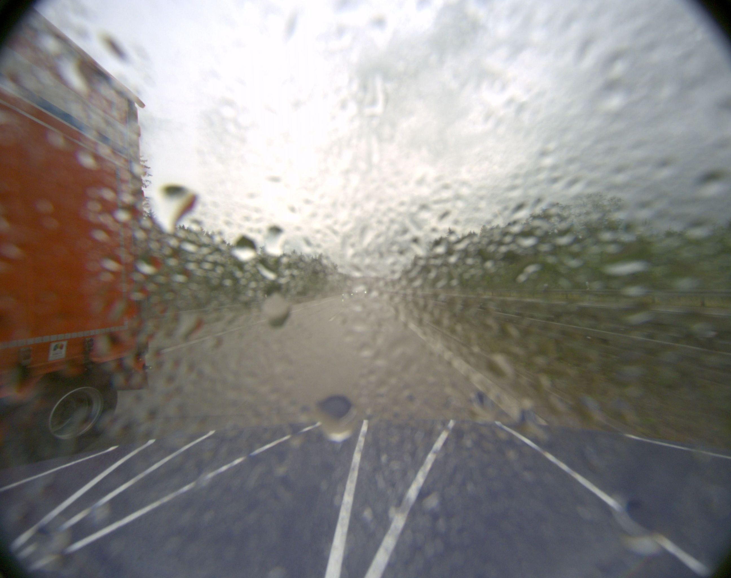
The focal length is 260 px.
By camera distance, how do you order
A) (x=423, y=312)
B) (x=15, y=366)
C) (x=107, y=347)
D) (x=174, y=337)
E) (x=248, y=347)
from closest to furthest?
1. (x=15, y=366)
2. (x=107, y=347)
3. (x=174, y=337)
4. (x=248, y=347)
5. (x=423, y=312)

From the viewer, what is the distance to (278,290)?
115 ft

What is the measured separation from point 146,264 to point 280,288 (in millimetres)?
33357

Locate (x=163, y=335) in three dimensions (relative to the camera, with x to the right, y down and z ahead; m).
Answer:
(-2.56, 0.55, 3.23)

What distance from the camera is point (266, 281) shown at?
99.6 ft

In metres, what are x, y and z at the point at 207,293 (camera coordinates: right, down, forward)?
(-12.83, 0.11, 20.62)

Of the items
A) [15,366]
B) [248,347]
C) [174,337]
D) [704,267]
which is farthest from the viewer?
[704,267]

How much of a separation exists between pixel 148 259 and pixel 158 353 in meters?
1.16

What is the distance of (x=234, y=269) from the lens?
77.8 ft

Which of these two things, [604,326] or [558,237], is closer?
[604,326]

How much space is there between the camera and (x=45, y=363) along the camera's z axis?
225cm

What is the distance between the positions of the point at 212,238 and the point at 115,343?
86.4m

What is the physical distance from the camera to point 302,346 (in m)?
7.53

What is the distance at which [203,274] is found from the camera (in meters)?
19.5

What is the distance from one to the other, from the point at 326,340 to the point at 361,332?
1859 millimetres

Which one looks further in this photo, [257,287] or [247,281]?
[257,287]

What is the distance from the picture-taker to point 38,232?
2.21m

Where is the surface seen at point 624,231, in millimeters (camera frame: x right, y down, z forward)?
(69613, -16417, 69271)

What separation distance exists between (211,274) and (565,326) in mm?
23280

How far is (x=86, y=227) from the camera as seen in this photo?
2.62 metres

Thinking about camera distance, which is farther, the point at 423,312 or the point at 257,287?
the point at 257,287

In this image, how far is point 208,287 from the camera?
19.5m

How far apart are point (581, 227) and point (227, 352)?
308ft
